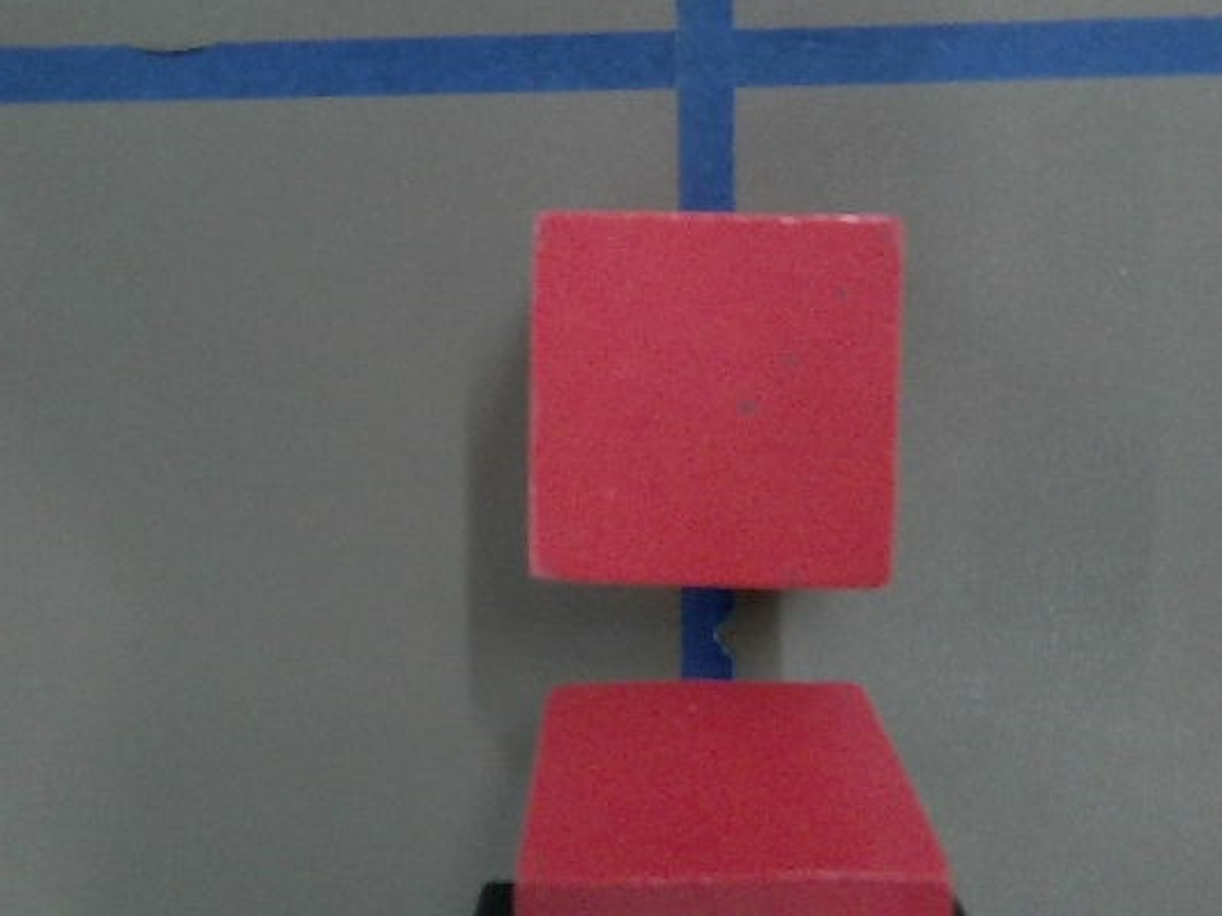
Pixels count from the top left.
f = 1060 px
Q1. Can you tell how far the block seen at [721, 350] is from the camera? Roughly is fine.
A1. 6 inches

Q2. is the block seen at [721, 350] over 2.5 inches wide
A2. No

